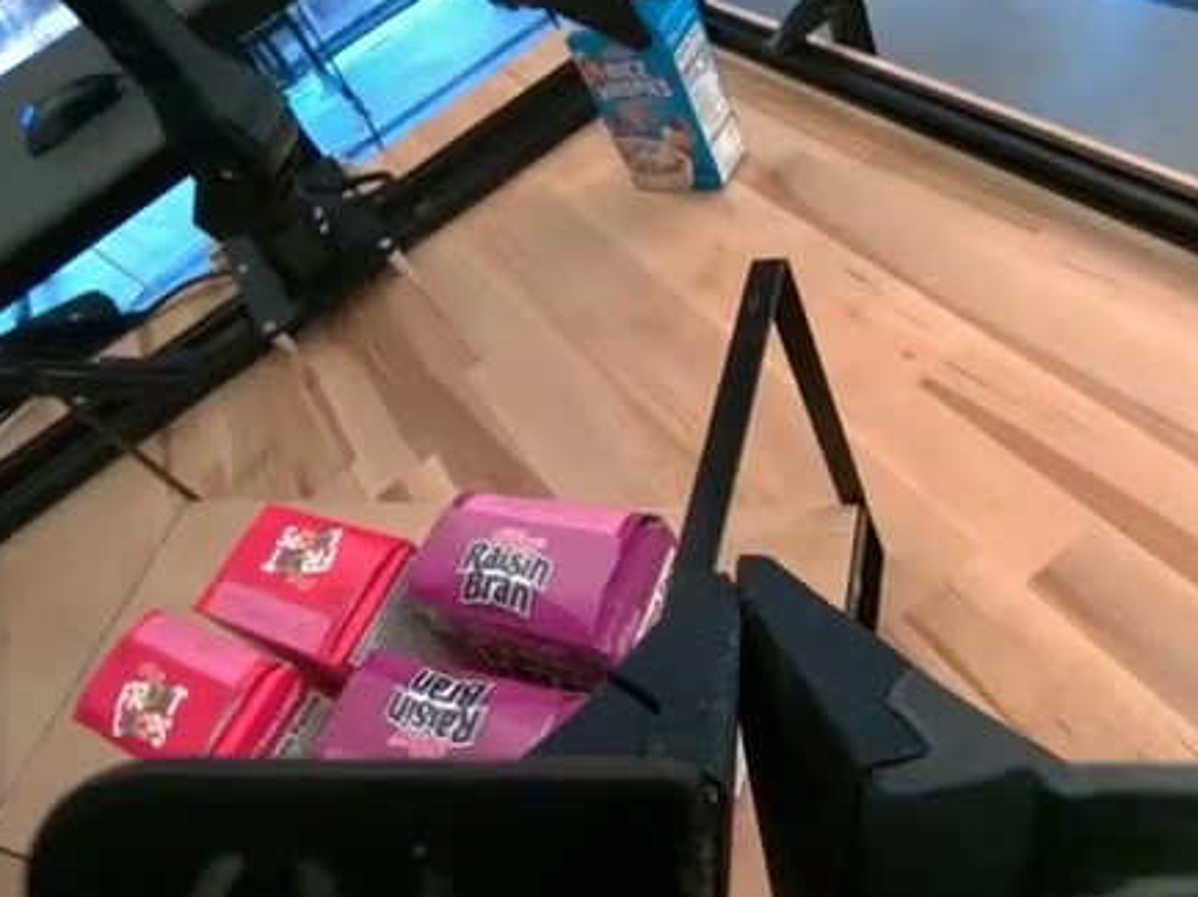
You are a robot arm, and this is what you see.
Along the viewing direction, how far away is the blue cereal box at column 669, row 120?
about 573 millimeters

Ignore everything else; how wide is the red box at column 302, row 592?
about 43 millimeters

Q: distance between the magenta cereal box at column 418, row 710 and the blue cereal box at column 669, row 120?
about 448 millimeters

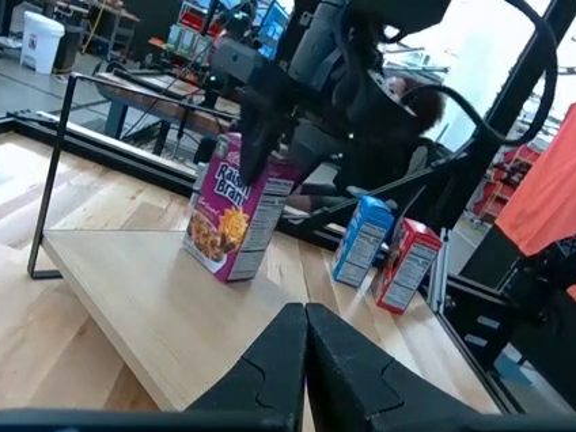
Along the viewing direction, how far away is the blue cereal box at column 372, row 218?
about 636 millimeters

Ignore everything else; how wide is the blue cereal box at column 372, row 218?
about 52 millimeters

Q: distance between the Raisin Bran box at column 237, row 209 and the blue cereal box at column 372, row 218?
about 287 millimeters

